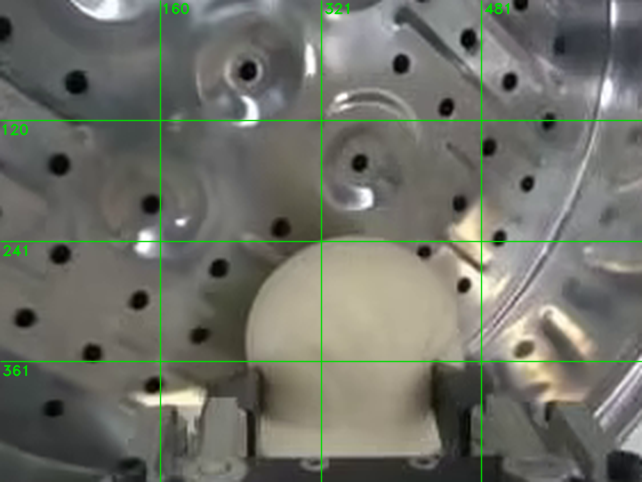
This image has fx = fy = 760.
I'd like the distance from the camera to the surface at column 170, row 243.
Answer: Approx. 24.0 cm
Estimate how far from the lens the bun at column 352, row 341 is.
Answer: Approx. 23.5 cm
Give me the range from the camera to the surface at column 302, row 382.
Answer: Approx. 23.5 cm
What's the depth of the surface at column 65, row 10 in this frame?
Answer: Approx. 20.7 cm
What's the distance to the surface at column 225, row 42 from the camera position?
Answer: Approx. 22.6 cm
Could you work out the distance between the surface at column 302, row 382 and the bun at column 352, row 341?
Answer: Approx. 2.0 cm
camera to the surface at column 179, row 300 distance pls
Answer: Approx. 24.6 cm
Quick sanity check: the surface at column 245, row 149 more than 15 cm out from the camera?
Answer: Yes
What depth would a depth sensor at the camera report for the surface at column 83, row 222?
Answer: Approx. 22.8 cm
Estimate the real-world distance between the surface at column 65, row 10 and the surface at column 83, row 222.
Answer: Approx. 6.2 cm
